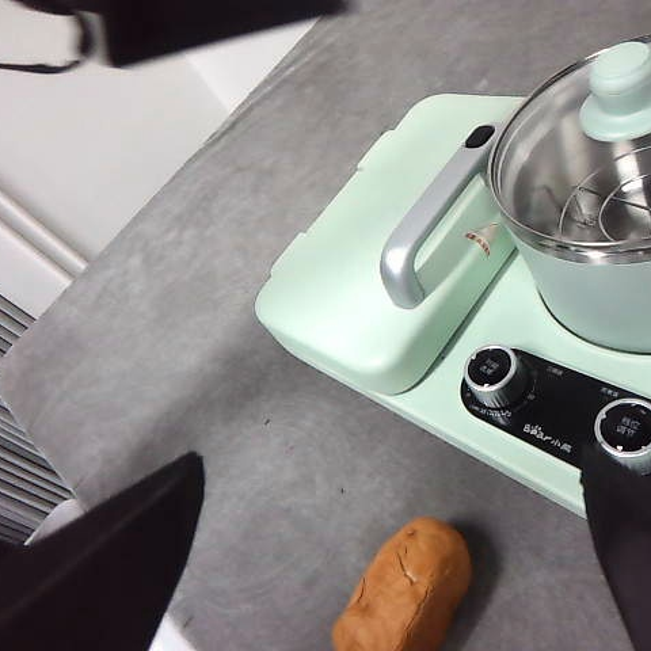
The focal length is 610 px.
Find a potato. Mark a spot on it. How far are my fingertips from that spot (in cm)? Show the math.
Where the fingertips would meet: at (396, 470), depth ~ 12.3 cm
Potato: at (410, 590), depth ~ 33.0 cm
Ahead = object depth - fingertip depth = 33.0 - 12.3 = 20.7 cm
Right of the fingertips ~ 0.9 cm
Down from the fingertips ~ 11.4 cm
Straight-line distance = sqrt(ahead**2 + right**2 + down**2) = sqrt(20.7**2 + 0.9**2 + 11.4**2) = 23.6 cm
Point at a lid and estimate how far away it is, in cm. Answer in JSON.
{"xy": [650, 149], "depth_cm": 32.5}
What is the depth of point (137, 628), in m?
0.10
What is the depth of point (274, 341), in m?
0.58
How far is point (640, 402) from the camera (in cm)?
30.5
